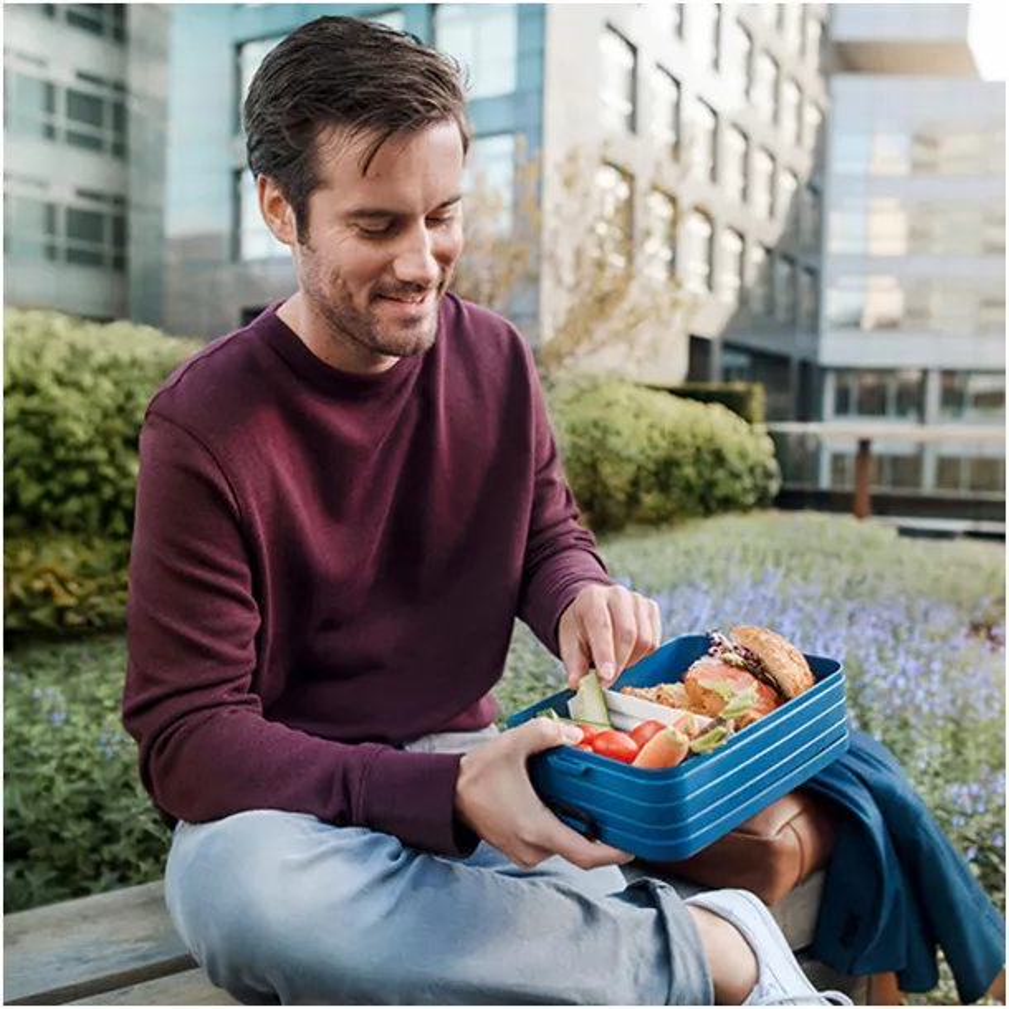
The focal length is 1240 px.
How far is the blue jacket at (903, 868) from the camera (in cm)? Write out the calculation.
Opposite edges: (819, 773), (975, 1003)
Actual span ≈ 34.4 cm
Span in pixels = sqrt((975 - 819)^2 + (1003 - 773)^2) = 278 px
Depth = focal length * actual span / span in pixels = 1240 * 34.4 / 278 = 153.4 cm
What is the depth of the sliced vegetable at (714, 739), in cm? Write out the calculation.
Opposite edges: (690, 752), (731, 727)
Actual span ≈ 4.4 cm
Span in pixels = sqrt((731 - 690)^2 + (752 - 727)^2) = 48 px
Depth = focal length * actual span / span in pixels = 1240 * 4.4 / 48 = 113.7 cm
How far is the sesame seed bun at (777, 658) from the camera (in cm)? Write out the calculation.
Opposite edges: (740, 625), (804, 692)
Actual span ≈ 10.3 cm
Span in pixels = sqrt((804 - 740)^2 + (692 - 625)^2) = 93 px
Depth = focal length * actual span / span in pixels = 1240 * 10.3 / 93 = 137.3 cm
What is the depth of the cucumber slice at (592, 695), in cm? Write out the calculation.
Opposite edges: (590, 670), (603, 728)
Actual span ≈ 6.1 cm
Span in pixels = sqrt((603 - 590)^2 + (728 - 670)^2) = 59 px
Depth = focal length * actual span / span in pixels = 1240 * 6.1 / 59 = 128.2 cm
